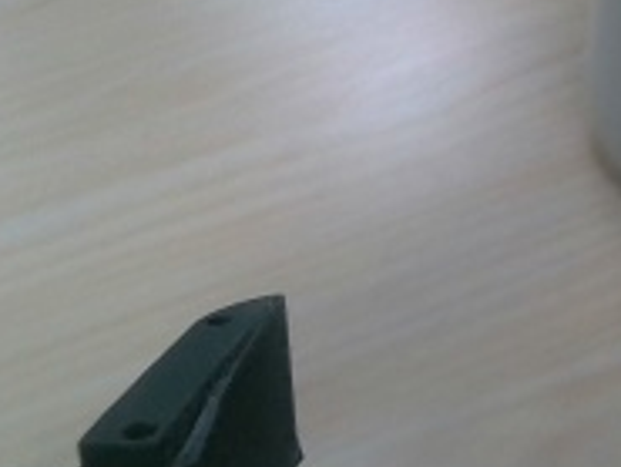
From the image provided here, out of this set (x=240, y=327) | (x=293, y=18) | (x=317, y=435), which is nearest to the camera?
(x=240, y=327)

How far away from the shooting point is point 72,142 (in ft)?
0.796

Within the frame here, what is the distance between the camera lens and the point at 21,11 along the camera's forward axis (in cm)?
29.8

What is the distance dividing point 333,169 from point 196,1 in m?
0.107

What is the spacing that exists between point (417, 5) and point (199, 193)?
4.42 inches

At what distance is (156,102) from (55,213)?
0.167 ft

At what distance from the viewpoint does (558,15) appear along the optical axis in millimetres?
256

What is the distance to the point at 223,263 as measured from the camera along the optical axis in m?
0.201

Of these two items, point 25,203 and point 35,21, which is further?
point 35,21

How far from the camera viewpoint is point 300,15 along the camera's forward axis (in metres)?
0.275

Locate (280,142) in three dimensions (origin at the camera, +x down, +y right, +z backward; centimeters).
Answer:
(-2.7, -0.8, -23.0)

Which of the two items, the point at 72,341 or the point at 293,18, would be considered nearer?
the point at 72,341

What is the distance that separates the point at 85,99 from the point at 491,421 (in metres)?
0.170

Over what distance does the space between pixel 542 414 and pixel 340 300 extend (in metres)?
0.058

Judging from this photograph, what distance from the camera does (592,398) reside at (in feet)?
0.516

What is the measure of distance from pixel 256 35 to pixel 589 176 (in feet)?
0.423

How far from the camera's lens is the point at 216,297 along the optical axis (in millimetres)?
194

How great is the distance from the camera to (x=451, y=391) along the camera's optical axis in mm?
165

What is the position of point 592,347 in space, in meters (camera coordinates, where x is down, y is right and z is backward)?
(0.027, 0.068, -0.165)

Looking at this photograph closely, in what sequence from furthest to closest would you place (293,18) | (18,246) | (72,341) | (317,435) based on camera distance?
1. (293,18)
2. (18,246)
3. (72,341)
4. (317,435)

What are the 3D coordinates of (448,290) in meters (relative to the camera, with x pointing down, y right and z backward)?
(0.015, 0.035, -0.184)

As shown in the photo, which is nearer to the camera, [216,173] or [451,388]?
[451,388]

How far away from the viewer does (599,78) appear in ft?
0.616
